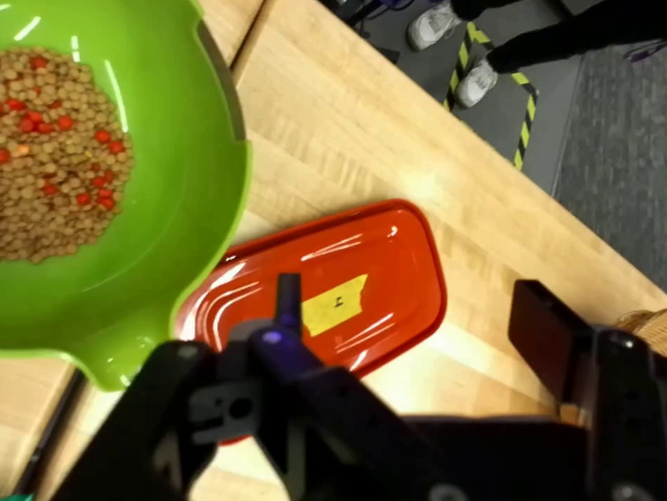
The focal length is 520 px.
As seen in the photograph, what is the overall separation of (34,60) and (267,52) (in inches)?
5.98

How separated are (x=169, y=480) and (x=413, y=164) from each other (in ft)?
1.237

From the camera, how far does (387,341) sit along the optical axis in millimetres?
381

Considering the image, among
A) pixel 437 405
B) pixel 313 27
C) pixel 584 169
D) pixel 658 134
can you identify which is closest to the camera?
pixel 313 27

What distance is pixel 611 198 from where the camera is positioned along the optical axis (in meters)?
2.441

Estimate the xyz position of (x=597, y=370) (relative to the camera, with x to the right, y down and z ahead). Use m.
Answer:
(0.054, 0.025, 0.108)

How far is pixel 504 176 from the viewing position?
1.633 feet

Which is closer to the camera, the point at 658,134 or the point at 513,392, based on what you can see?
the point at 513,392

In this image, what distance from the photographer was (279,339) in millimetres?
119

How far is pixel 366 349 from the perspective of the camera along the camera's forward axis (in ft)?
1.211

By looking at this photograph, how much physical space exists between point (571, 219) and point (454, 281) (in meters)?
0.194

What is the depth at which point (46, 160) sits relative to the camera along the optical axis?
0.872ft

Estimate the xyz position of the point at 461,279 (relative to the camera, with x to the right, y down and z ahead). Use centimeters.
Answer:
(11.1, 2.5, 45.2)

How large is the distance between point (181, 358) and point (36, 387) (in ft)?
0.673

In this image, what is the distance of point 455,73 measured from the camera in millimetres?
1895

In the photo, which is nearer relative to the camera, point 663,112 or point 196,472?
point 196,472

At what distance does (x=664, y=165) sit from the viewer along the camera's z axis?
2.778m
